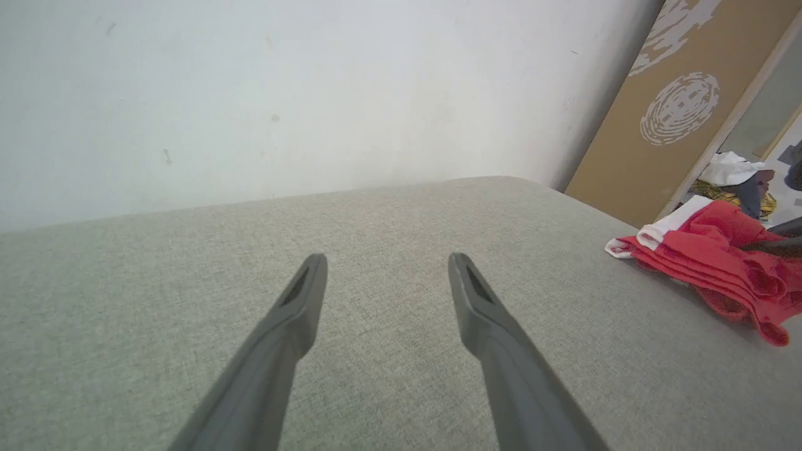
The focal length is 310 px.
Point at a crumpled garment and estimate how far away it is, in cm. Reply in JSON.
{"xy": [715, 262], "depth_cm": 25.6}
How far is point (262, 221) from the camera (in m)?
0.253
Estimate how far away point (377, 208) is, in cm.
30.9
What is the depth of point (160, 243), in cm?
20.7
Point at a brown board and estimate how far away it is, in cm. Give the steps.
Pixel: (677, 106)
Edges: (634, 63), (722, 122)
Span in pixels = sqrt((722 - 634)^2 + (122 - 63)^2) = 106 px
Real span: about 25.3 cm
Distance = focal length * real span / span in pixels = 310 * 25.3 / 106 = 74.0 cm
